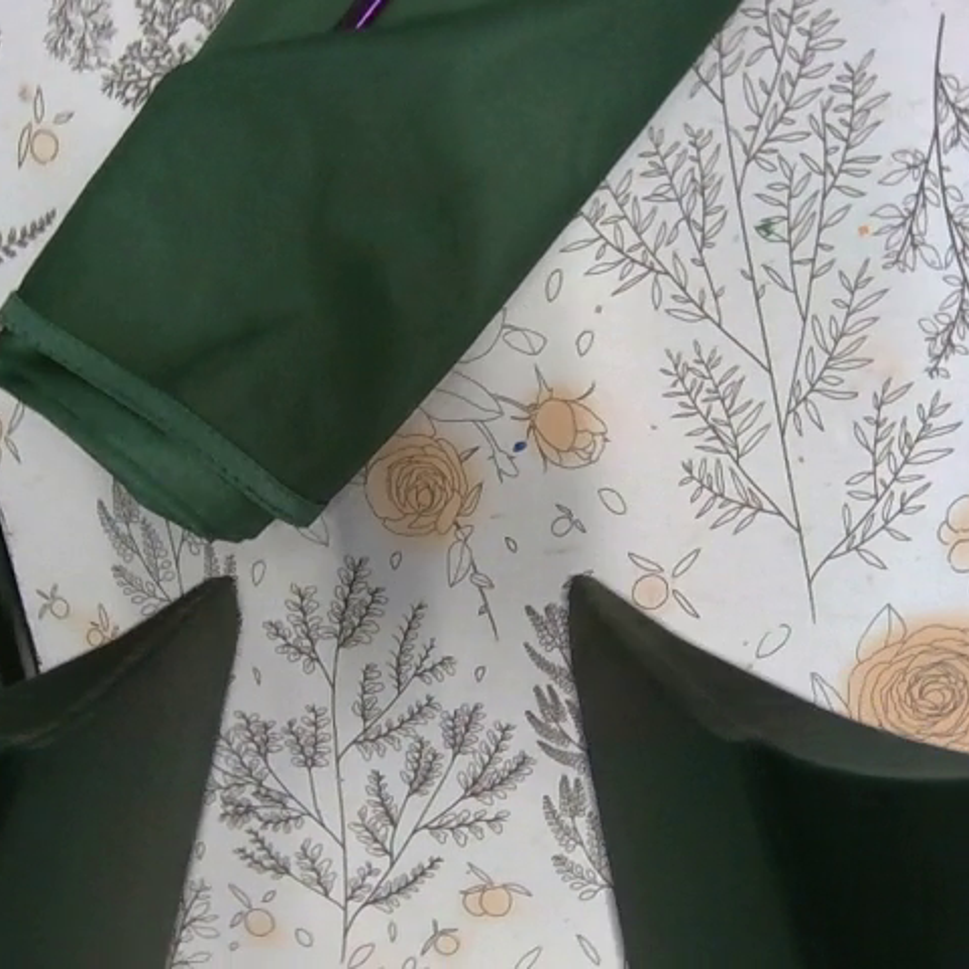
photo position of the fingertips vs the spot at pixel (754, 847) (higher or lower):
Higher.
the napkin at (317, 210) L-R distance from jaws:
Left 0.018 meters.
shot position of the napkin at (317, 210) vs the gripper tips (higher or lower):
Higher.
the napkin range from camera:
0.169 meters.
